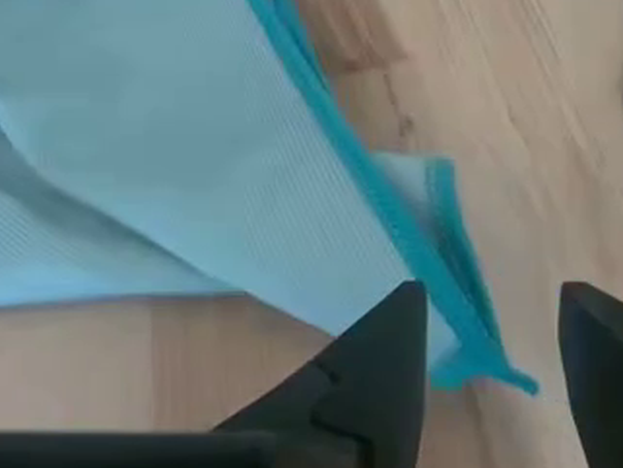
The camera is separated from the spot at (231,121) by 0.184 meters.
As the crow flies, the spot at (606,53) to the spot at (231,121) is 0.114 meters.
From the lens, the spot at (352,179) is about 0.148 meters away.
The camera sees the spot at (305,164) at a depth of 0.157 meters.
